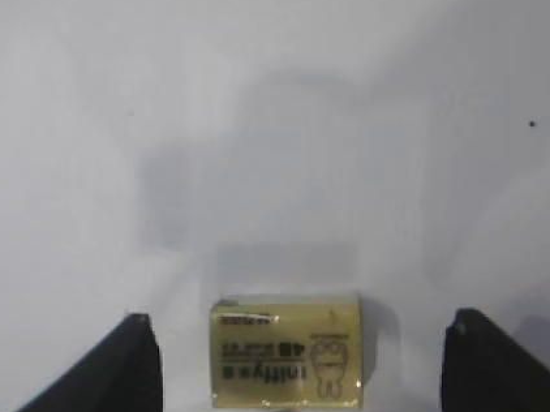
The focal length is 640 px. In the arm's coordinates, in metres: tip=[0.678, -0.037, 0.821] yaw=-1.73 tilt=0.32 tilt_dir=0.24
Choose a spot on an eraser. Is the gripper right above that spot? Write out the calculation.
Eraser: at (286, 352)
Going straight down, the gripper lands at: (304, 310)
Offset right in the image ~ -0.004 m
Offset up in the image ~ -0.009 m
Image right, in the arm's axes = (cos(yaw), sin(yaw)) = (cos(-1.73), sin(-1.73)) = (-0.159, -0.987)
Image up, in the arm's axes = (-sin(yaw), cos(yaw)) = (0.987, -0.159)
Move = offset right * image right + offset up * image up = -0.004 * (-0.159, -0.987) + (-0.009) * (0.987, -0.159) = (-0.008, 0.005) m
Target = tip + move = (0.678, -0.037) + (-0.008, 0.005) = (0.670, -0.032) m
Distance to move = sqrt((-0.008)**2 + 0.005**2) = 0.009 m
Lined up (within 0.02 m)? 0.009 < 0.02, so yes
